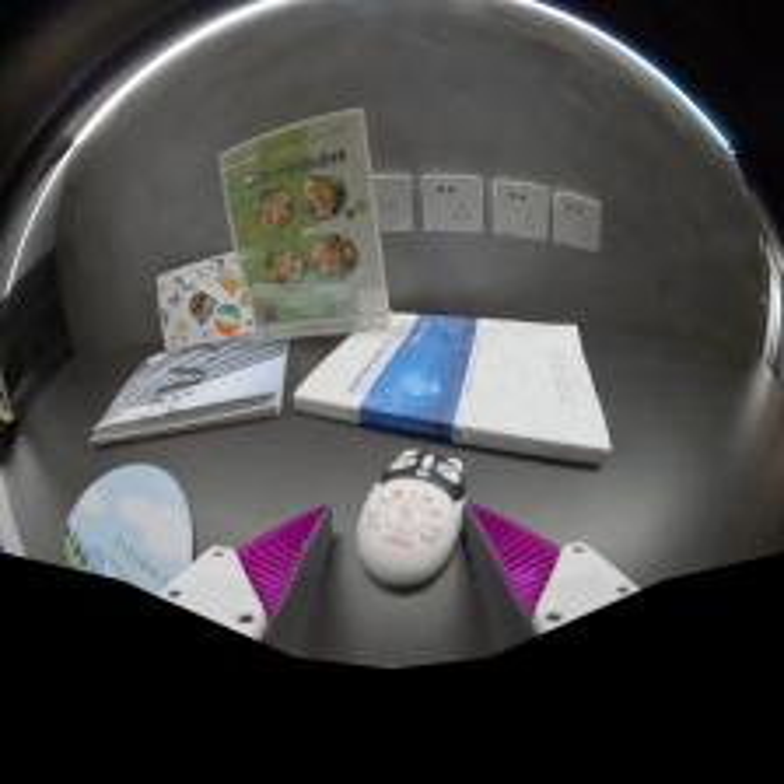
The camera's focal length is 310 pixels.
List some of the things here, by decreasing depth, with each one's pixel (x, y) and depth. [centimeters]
1. white card with stickers: [197, 302], 44.1 cm
2. white wall socket: [393, 194], 37.2 cm
3. white wall socket: [449, 201], 37.0 cm
4. white wall socket: [519, 208], 36.0 cm
5. white wall socket: [575, 218], 35.2 cm
6. white and blue book: [201, 386], 33.3 cm
7. green menu sign: [299, 201], 32.1 cm
8. white and blue book: [498, 386], 28.5 cm
9. white panda computer mouse: [411, 519], 13.8 cm

